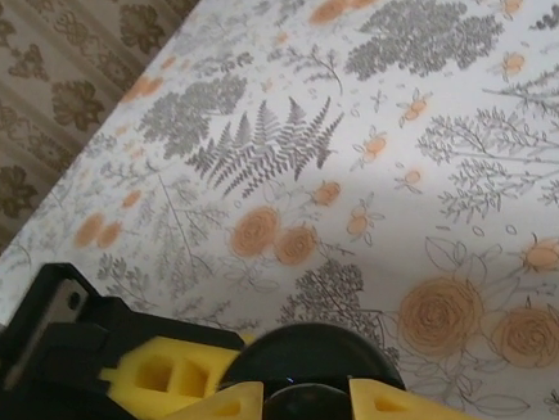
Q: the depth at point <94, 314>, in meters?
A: Close to 0.174 meters.
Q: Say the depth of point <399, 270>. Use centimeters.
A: I'd estimate 25.9 centimeters.
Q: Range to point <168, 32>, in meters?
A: Point <168, 32> sits about 0.737 meters away.
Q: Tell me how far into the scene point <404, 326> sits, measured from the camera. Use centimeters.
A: Roughly 23.8 centimeters.
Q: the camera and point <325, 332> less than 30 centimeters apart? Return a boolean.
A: true
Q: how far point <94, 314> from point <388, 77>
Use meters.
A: Just about 0.263 meters.
